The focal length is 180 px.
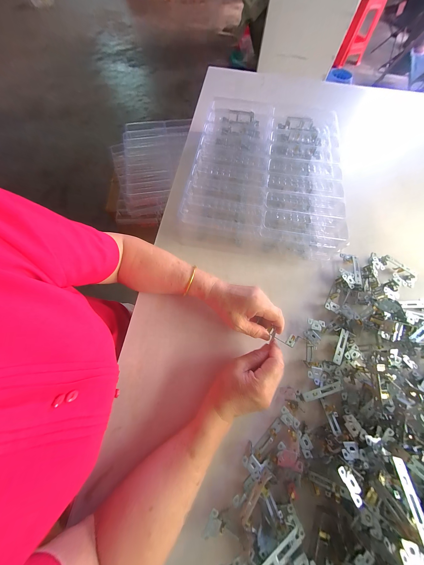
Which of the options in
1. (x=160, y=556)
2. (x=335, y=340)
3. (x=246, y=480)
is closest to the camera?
(x=160, y=556)

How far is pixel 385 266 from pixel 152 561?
62.4cm

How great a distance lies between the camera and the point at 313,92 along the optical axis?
0.752 metres

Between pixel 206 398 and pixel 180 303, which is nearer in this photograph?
pixel 206 398

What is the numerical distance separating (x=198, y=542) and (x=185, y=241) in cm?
49.3

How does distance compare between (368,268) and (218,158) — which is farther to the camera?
(218,158)

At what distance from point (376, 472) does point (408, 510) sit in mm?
36

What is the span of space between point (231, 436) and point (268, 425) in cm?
6.6

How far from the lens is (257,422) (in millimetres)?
306

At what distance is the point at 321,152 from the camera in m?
0.469

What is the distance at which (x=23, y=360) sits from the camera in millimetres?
171

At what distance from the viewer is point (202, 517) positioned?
0.846 ft

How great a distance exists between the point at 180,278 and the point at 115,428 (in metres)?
0.274

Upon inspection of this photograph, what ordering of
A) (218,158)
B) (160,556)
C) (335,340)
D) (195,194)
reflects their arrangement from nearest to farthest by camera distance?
1. (160,556)
2. (335,340)
3. (195,194)
4. (218,158)

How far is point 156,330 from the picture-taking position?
362mm

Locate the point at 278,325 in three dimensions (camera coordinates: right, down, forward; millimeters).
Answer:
(112, 72, 306)

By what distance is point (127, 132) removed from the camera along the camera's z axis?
0.798 metres

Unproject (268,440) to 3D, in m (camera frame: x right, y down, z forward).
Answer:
(0.095, 0.265, 0.302)

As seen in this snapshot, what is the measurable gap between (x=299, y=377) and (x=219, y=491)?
21.8cm

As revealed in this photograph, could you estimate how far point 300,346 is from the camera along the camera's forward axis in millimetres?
362

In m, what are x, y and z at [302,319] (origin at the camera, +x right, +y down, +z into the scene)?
(0.189, 0.077, 0.377)

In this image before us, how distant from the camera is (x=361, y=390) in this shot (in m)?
0.315

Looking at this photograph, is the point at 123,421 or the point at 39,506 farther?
the point at 123,421
